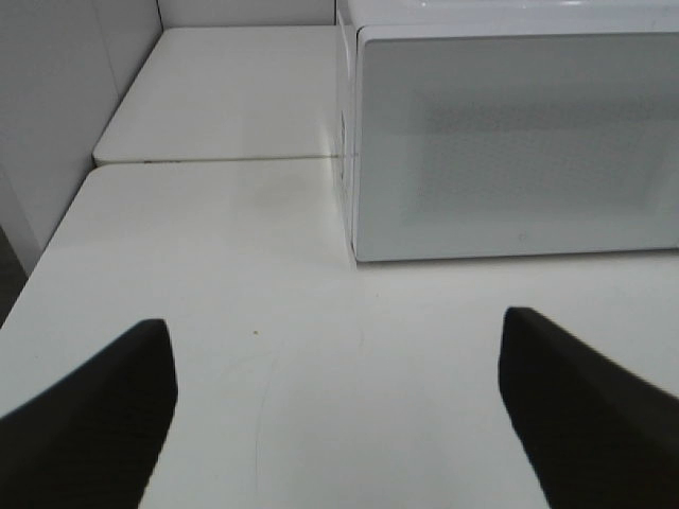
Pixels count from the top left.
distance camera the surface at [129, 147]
791 millimetres.
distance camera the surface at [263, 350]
494 millimetres.
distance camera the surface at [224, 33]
1207 millimetres.
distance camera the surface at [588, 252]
597 millimetres.
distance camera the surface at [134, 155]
774 millimetres.
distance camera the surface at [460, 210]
526 millimetres.
